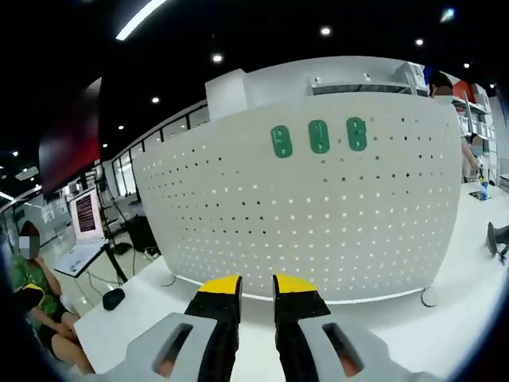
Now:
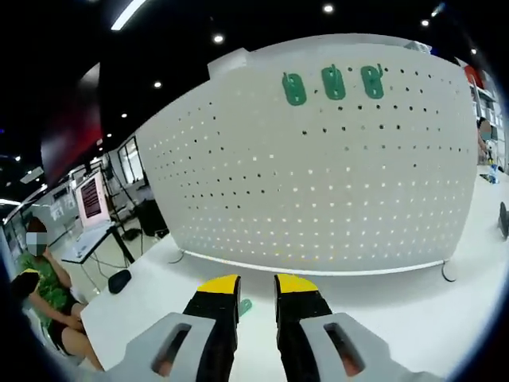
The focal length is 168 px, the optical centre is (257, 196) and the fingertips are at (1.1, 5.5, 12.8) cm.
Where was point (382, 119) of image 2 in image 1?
[364, 171]
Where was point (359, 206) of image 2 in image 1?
[337, 247]
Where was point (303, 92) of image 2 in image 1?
[289, 145]
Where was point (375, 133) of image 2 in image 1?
[357, 184]
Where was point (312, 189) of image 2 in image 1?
[294, 233]
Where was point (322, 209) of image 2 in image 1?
[303, 250]
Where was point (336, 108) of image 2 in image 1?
[320, 162]
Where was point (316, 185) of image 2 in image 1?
[298, 228]
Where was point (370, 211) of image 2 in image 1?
[347, 250]
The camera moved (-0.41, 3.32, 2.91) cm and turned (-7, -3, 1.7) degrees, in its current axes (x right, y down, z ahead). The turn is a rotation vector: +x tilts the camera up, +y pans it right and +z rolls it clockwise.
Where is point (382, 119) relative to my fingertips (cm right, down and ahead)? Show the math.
Same point in image 1: (364, 171)
Lens distortion: too large to triangulate
Depth by eye: about 14.7 cm
Right of the camera: about 15.4 cm
Down from the camera: about -9.5 cm
Offset = (right, down, depth) - fingertips = (15.4, -9.5, 14.7) - (1.1, 5.5, 12.8) = (14.3, -15.0, 1.9) cm
Would the fingertips close on that exact spot? no
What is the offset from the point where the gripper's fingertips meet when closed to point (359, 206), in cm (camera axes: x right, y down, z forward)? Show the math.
Same point in image 1: (337, 247)
Lens distortion: too large to triangulate
Depth by eye: about 20.6 cm
Right of the camera: about 14.3 cm
Down from the camera: about 1.4 cm
Offset = (right, down, depth) - fingertips = (14.3, 1.4, 20.6) - (1.1, 5.5, 12.8) = (13.2, -4.1, 7.8) cm
Would the fingertips close on that exact spot? no
